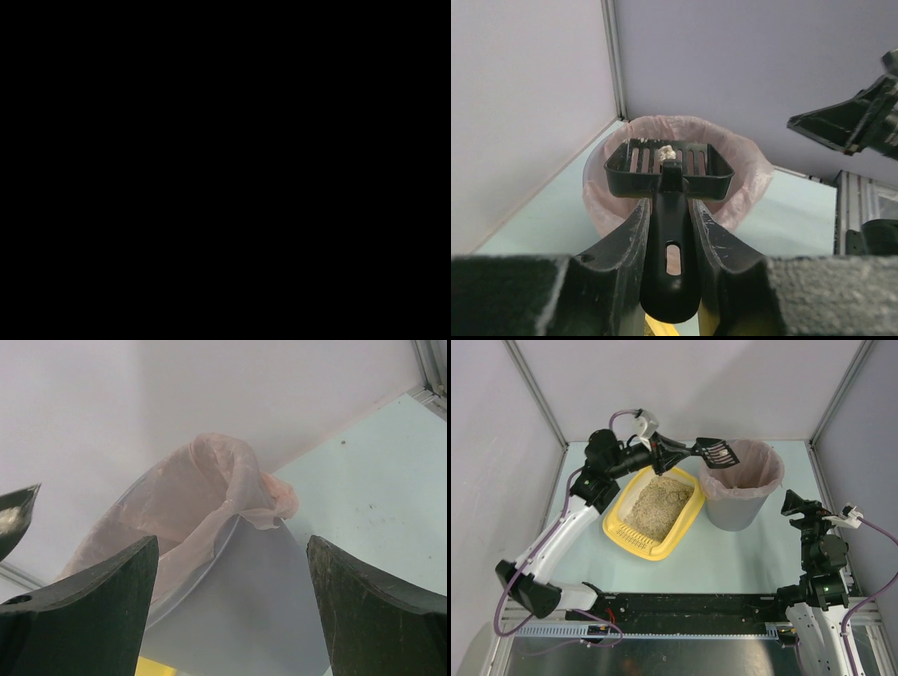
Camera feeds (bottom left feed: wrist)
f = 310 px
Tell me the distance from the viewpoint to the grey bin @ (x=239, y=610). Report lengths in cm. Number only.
25.8

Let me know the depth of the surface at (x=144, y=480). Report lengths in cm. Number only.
41.3

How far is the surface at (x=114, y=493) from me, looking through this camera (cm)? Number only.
78.0

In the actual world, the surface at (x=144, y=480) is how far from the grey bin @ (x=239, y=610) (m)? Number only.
0.230

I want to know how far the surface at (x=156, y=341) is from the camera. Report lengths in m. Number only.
0.570

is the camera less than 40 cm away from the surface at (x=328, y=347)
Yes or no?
no

